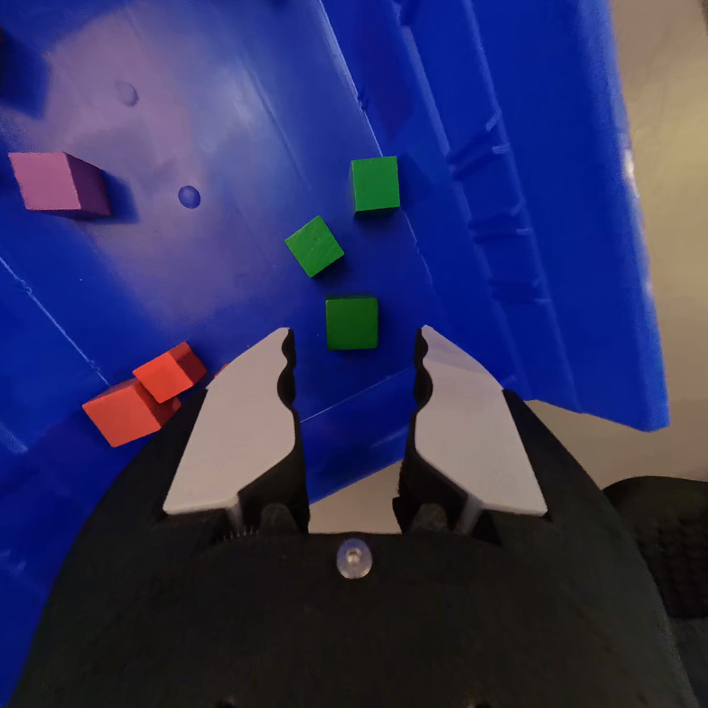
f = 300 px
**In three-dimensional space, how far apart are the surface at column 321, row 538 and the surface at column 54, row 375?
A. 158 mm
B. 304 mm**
A

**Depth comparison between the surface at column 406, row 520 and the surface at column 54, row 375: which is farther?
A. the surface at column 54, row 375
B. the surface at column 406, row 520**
B

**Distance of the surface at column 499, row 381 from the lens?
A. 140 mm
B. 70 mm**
A

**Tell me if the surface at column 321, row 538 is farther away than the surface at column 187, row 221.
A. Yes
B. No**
B

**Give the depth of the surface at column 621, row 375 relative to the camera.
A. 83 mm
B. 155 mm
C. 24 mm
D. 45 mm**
A

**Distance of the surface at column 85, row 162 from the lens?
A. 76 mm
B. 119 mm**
B

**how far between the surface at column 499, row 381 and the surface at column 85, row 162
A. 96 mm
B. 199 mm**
B

